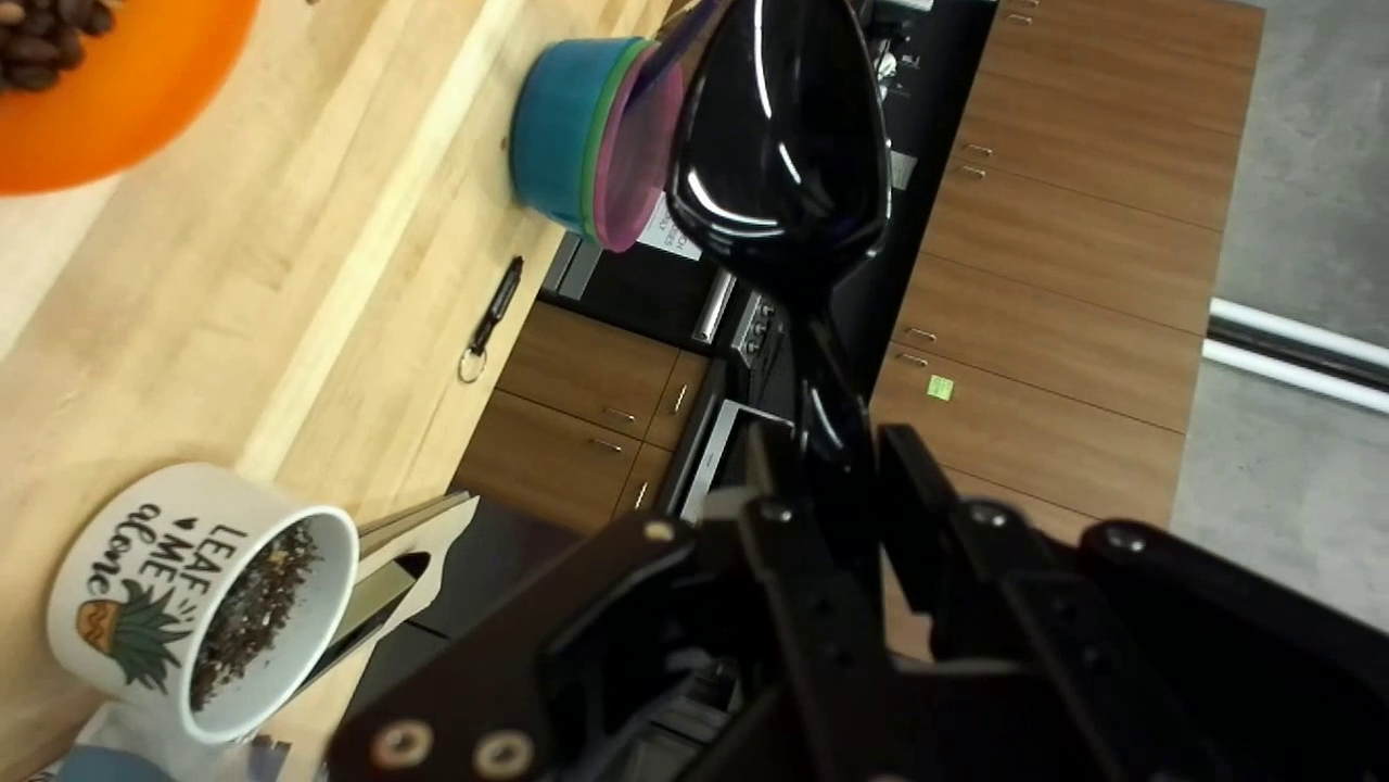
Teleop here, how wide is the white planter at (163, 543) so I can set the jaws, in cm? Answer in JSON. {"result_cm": 9.0}
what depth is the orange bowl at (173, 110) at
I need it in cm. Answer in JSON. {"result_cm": 17.9}
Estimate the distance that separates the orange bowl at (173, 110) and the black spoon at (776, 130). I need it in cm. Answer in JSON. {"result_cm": 13.5}
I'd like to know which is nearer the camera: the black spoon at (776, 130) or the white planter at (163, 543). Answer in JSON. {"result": "black spoon"}
